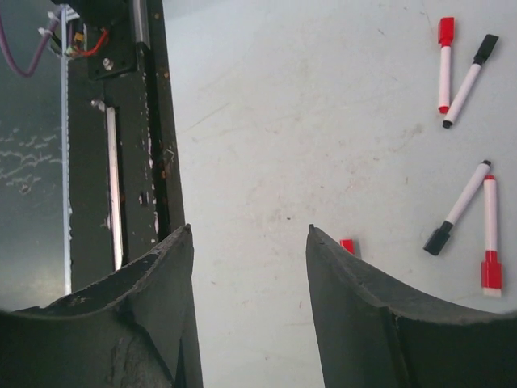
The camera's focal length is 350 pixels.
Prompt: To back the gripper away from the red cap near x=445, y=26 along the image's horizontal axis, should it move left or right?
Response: left

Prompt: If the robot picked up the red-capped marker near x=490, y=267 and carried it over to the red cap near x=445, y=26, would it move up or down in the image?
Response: up

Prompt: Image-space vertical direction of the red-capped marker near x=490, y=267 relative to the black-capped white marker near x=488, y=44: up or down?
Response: down

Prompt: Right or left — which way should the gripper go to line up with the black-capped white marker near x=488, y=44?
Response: right

